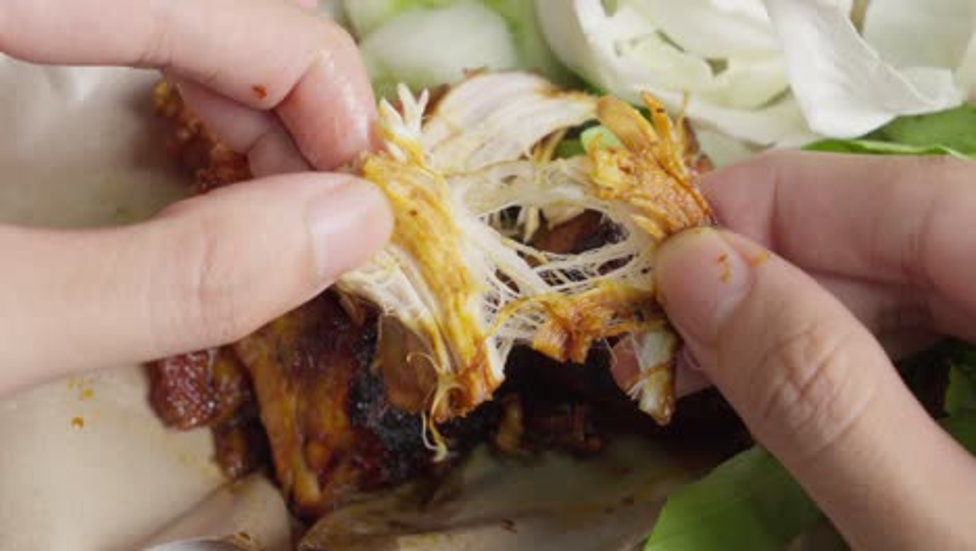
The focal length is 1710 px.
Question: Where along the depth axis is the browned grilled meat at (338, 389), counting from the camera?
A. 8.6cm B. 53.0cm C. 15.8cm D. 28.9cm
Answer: D. 28.9cm

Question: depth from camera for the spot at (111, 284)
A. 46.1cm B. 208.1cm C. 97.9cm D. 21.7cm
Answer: D. 21.7cm

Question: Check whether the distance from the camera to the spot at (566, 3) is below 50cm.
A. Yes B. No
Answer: A. Yes

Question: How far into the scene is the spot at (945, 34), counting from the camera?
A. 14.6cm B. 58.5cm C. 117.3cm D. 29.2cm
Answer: D. 29.2cm

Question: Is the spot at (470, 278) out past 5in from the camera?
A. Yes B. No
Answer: A. Yes

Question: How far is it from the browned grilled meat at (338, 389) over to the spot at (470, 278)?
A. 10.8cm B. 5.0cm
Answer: B. 5.0cm

